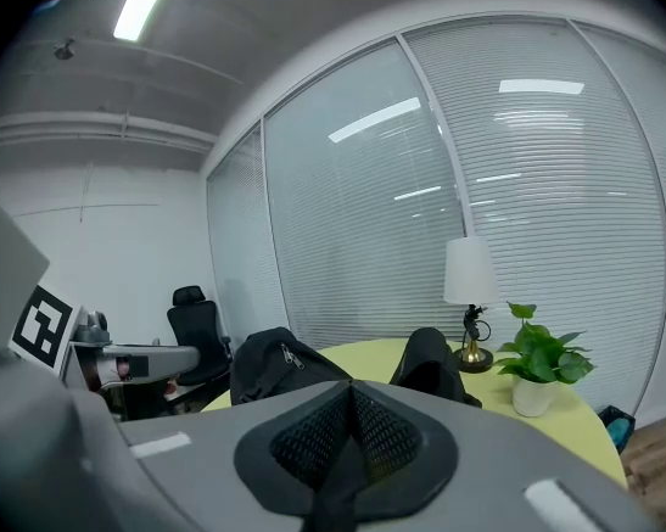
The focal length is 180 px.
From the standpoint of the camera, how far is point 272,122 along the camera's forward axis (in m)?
1.239

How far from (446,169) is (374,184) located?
12.94 inches

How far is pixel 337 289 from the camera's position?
3.202 ft

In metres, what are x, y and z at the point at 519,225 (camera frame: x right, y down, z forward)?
(0.704, -0.176, 0.501)

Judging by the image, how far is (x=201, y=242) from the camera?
1.876 meters

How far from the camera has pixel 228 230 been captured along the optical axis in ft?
5.292

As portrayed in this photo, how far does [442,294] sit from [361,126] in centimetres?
92.9

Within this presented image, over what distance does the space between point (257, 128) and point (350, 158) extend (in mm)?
1056

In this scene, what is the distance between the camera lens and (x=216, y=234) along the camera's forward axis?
1.779 meters

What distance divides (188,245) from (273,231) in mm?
1309

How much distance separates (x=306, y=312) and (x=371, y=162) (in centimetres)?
91.2

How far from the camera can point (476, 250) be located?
0.394 meters

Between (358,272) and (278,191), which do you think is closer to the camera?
(358,272)

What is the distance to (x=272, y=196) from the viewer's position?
1233 millimetres

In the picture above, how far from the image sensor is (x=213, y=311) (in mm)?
1757

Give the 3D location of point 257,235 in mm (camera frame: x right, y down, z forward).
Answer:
(-565, -232, 1347)

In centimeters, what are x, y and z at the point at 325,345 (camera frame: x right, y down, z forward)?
(-5.0, 47.4, 104.4)

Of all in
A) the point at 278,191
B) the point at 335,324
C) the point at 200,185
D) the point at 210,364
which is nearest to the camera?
the point at 335,324

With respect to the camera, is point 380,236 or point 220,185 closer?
point 380,236

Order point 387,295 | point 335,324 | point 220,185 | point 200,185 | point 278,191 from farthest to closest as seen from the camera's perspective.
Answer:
1. point 200,185
2. point 220,185
3. point 278,191
4. point 335,324
5. point 387,295

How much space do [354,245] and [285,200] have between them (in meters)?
0.583

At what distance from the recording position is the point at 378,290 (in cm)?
85.0

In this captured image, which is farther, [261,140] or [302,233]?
[261,140]
